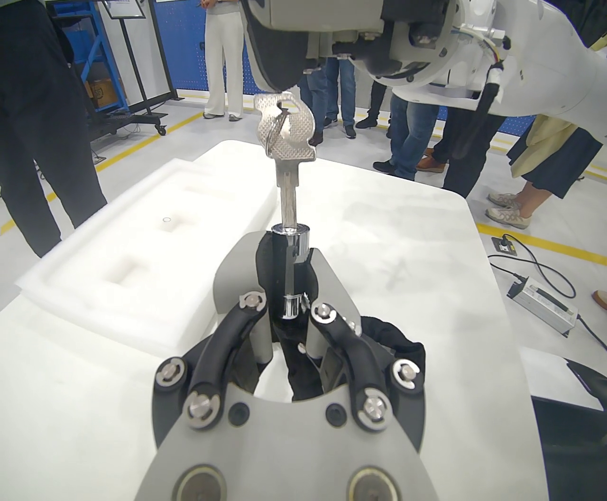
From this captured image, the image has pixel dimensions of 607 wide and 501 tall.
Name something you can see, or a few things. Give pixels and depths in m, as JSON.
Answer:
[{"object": "foam tray", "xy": [143, 246], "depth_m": 0.280}, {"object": "silver key", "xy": [287, 137], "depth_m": 0.097}, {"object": "lock", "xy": [289, 246], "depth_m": 0.111}]

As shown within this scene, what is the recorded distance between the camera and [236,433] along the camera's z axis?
54 millimetres

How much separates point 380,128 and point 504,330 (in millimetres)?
2826

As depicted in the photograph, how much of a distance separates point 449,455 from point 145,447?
0.26 metres

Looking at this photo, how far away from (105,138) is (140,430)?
291.5 cm

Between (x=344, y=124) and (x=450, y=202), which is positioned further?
(x=344, y=124)

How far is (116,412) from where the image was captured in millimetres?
187

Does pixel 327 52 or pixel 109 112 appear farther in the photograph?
pixel 109 112

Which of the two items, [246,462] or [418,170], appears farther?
[418,170]

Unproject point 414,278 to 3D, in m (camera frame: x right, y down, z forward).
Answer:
(0.177, 0.034, 0.321)

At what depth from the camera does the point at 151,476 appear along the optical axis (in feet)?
0.15

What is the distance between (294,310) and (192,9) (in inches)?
152.86

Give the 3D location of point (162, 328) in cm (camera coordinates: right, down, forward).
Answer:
(-11.7, 6.7, 20.5)

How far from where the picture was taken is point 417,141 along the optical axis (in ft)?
4.39

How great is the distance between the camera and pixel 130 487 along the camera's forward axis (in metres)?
0.15

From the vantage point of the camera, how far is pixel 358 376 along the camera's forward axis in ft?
0.21

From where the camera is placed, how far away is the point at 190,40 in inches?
104.05

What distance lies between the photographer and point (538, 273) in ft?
3.77
